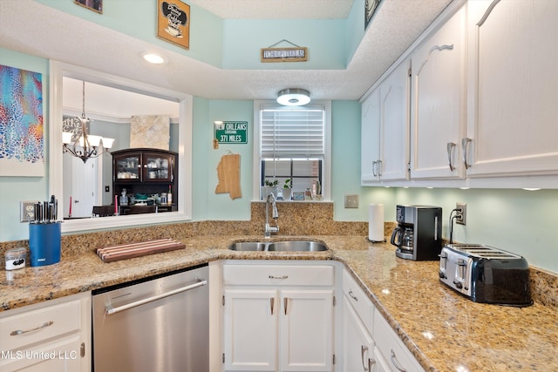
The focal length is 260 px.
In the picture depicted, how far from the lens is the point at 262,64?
1693mm

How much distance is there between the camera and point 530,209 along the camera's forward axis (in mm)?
1045

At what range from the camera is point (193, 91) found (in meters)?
2.11

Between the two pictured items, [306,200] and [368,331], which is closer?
[368,331]

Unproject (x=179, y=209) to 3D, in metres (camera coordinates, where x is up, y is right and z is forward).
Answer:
(-0.20, -0.85, 2.20)

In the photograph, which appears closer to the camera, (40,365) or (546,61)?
(546,61)

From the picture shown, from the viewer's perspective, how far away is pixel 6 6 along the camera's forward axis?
1.10m

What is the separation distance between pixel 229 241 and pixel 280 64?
1350mm

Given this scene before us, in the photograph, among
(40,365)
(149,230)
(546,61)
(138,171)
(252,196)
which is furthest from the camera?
(138,171)

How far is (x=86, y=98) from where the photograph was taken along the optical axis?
4.03 m

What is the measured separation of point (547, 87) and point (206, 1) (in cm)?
168

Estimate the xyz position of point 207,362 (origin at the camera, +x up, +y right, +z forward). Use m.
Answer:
(-1.13, -0.46, 1.66)

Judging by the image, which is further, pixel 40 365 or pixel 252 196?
pixel 252 196

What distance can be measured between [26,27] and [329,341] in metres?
2.39

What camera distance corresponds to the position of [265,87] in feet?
6.57

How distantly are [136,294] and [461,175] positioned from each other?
162 cm

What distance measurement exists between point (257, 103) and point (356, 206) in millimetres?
1279

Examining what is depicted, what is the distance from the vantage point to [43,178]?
1532 mm

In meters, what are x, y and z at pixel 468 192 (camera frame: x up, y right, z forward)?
(-0.04, 1.02, 1.40)

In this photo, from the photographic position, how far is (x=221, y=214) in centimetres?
234

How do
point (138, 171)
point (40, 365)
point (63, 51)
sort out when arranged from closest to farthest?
point (40, 365), point (63, 51), point (138, 171)

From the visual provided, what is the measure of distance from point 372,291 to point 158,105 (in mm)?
4534

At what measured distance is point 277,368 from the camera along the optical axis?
1.72 m
